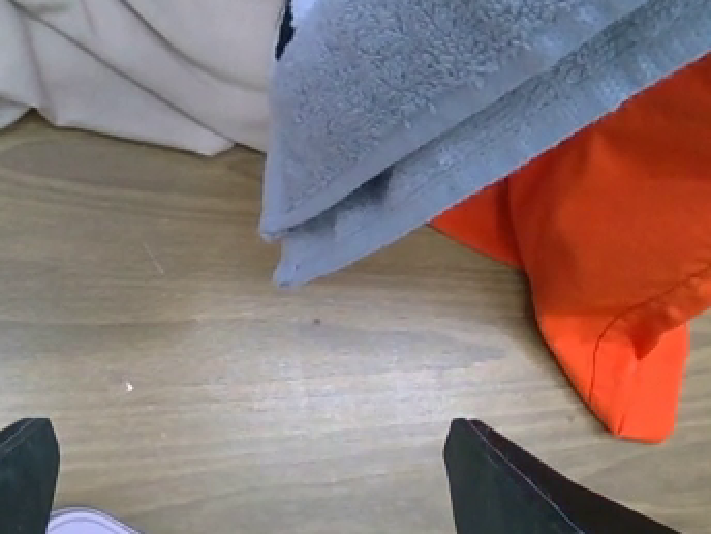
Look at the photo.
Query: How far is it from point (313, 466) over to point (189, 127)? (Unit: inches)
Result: 5.9
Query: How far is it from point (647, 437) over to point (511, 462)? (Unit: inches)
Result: 12.1
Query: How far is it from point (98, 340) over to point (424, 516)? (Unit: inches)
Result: 6.2
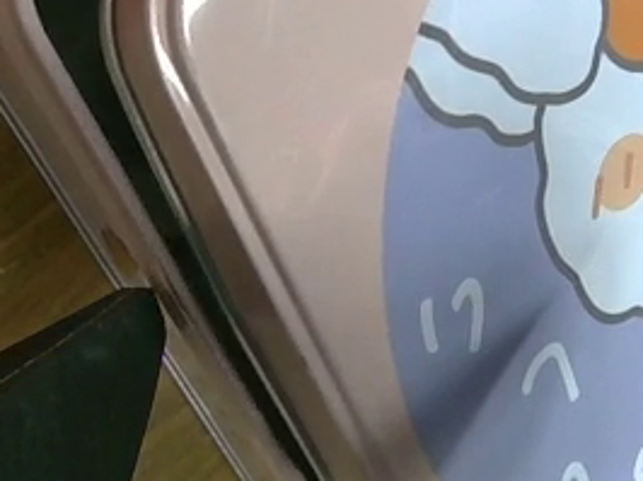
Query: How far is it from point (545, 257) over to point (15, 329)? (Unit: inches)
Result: 4.0
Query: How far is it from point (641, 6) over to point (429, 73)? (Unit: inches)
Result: 1.9
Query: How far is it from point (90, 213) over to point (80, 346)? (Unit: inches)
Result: 2.0
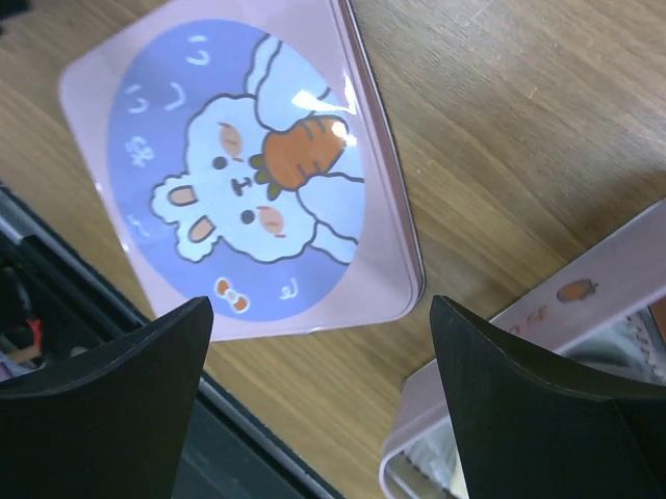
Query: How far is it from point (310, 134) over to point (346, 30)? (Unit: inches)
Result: 1.8
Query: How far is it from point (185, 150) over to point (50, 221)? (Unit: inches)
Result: 6.1
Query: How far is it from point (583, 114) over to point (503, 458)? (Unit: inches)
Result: 5.5
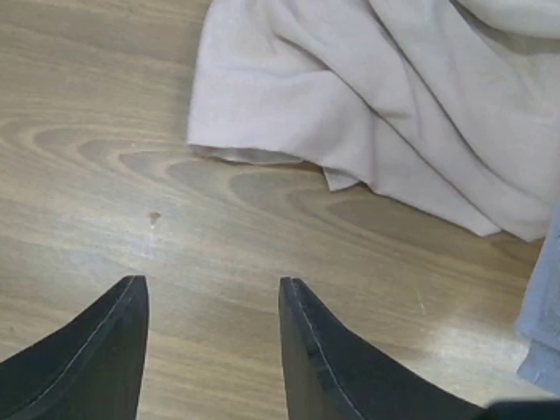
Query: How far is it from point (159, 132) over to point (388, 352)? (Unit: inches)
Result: 7.0
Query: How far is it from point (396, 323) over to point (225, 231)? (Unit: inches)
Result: 4.2
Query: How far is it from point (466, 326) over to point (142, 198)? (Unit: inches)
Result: 7.6
